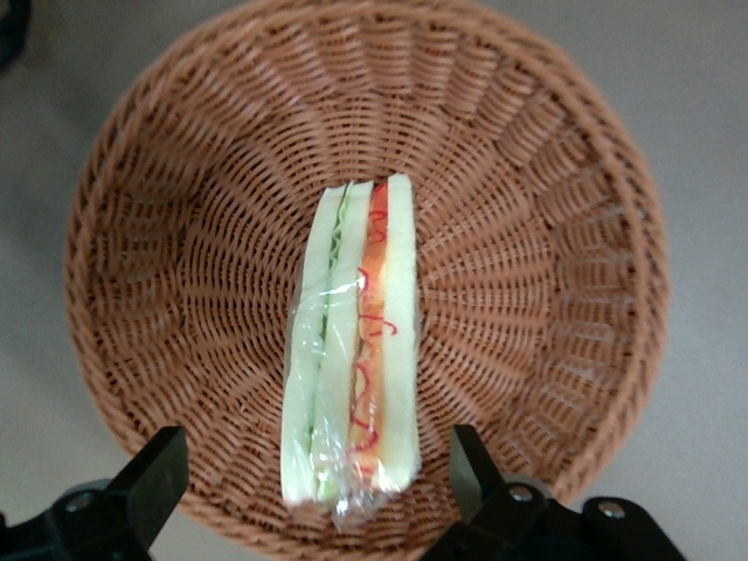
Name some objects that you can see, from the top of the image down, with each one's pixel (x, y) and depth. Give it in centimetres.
brown wicker basket: [544, 274]; 25.1 cm
wrapped sandwich: [350, 436]; 16.1 cm

